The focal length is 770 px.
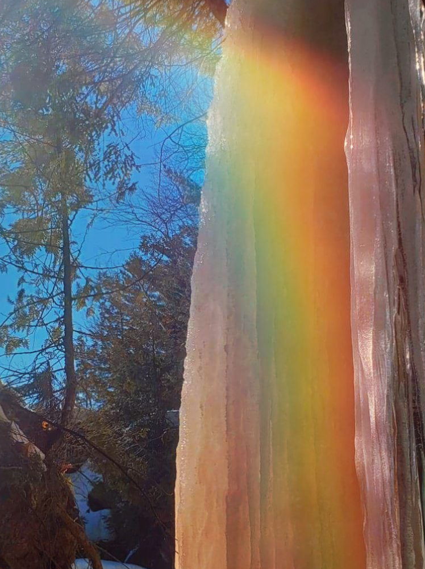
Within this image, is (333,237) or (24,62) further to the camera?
(24,62)

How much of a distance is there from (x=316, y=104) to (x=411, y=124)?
0.47 m

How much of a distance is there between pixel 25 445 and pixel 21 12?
2.60 meters

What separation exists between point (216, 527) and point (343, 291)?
0.92m

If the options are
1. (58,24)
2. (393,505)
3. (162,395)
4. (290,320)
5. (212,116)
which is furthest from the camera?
(162,395)

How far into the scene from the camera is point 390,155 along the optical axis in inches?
91.4

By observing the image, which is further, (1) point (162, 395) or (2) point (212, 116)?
(1) point (162, 395)

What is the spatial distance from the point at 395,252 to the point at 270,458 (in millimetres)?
774

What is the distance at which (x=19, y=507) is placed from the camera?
3822mm

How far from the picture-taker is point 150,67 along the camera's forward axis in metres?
5.47

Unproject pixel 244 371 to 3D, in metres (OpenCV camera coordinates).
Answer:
(0.11, 0.30, 2.58)

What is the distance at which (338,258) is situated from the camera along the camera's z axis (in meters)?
2.54

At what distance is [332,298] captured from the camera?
2520 mm

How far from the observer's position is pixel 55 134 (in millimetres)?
6115

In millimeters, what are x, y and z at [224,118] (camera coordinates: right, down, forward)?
(49, -654, 3099)

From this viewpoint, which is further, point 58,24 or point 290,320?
point 58,24

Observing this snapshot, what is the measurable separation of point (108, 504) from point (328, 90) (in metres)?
11.9

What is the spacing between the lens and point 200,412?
2764mm

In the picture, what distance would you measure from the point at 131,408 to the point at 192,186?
14.9 ft

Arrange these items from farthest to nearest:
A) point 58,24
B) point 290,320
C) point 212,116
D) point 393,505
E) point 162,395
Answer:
point 162,395 > point 58,24 > point 212,116 > point 290,320 > point 393,505

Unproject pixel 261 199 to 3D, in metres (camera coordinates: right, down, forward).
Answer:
(0.18, -0.30, 2.76)

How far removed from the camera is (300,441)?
2.44 meters

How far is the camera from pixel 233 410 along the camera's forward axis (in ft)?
8.38
